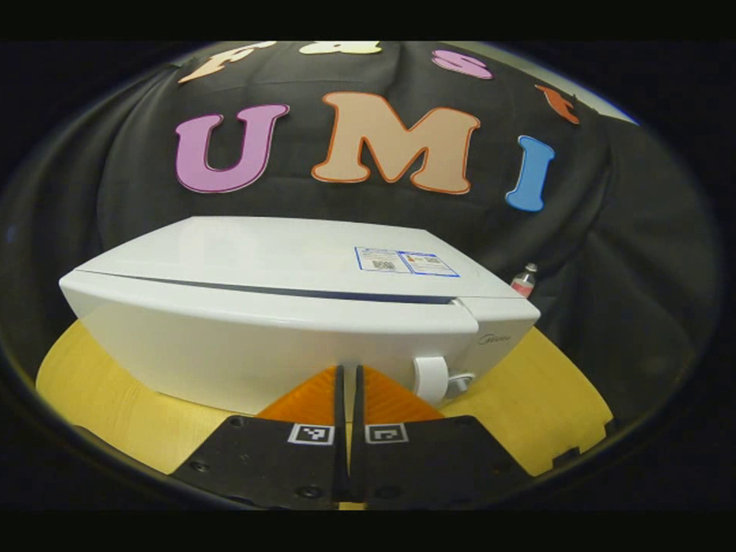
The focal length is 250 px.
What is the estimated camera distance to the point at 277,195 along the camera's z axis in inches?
19.03

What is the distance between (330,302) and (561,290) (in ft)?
2.495

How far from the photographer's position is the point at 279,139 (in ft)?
1.380

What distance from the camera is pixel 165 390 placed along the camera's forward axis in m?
0.166

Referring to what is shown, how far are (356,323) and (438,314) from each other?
0.169 ft

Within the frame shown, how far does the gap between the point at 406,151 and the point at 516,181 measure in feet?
0.929

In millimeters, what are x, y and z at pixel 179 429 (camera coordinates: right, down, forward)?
(-205, 194, 155)

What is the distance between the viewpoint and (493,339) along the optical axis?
0.536 feet

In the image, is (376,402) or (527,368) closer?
(376,402)

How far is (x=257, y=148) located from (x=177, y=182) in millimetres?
239

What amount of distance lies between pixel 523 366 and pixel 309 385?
1.543ft

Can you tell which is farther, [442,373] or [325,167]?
[325,167]

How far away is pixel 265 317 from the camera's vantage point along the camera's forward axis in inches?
4.53

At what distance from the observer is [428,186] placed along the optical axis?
1.640 ft

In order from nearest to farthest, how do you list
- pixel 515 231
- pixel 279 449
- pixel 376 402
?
1. pixel 279 449
2. pixel 376 402
3. pixel 515 231

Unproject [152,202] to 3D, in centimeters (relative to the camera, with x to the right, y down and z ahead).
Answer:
(-56.2, -22.8, 42.8)

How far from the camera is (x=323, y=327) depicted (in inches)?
4.74

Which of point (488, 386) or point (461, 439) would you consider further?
point (488, 386)

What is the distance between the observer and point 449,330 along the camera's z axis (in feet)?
0.443

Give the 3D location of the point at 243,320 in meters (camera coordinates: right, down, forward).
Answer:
(-0.064, 0.026, 0.112)

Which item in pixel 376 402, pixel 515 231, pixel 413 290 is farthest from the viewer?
pixel 515 231

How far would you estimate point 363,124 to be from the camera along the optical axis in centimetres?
42.2

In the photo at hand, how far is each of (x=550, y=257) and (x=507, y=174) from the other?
28.4cm
